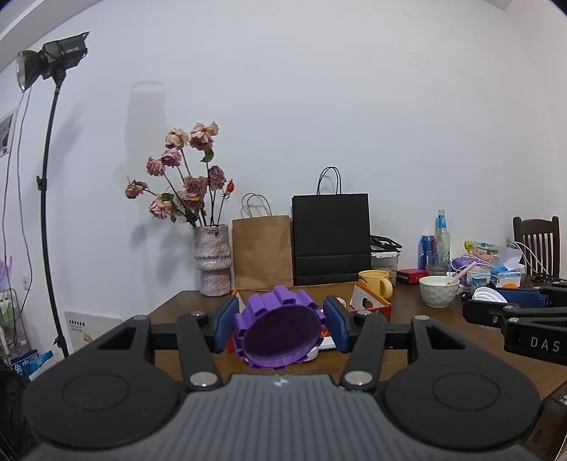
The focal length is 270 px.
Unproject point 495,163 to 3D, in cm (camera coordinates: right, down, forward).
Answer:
(101.6, -35.0, 92.7)

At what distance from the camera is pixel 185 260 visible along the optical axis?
988mm

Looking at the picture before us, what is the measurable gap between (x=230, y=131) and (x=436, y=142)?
85.2 cm

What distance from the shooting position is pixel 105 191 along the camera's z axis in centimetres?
97.5

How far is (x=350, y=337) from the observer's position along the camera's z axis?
3.90 inches

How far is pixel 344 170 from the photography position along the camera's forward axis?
3.129 feet

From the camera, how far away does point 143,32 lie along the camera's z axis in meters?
0.922

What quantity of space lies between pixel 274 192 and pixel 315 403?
3.067 ft

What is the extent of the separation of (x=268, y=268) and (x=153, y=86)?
3.094ft

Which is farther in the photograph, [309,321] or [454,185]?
[454,185]

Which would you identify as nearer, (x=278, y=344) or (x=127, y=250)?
(x=278, y=344)

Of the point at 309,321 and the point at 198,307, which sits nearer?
the point at 309,321

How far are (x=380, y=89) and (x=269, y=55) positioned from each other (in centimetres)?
49.0

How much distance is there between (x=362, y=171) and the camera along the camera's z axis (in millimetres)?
952

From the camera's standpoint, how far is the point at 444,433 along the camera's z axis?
35 mm

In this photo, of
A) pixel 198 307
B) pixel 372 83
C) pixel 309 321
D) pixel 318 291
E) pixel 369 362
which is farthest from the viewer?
pixel 372 83

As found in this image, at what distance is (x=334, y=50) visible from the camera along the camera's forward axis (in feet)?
3.019

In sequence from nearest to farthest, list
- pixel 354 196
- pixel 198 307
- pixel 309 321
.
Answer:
pixel 309 321 < pixel 198 307 < pixel 354 196

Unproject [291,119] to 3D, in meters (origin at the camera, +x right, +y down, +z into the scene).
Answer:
(0.032, -0.448, 0.945)

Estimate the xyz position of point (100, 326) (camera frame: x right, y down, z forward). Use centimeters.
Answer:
(-88.2, 43.3, 100.3)

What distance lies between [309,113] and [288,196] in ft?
1.112

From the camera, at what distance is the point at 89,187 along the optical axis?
0.975 metres

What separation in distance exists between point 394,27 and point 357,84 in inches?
18.02
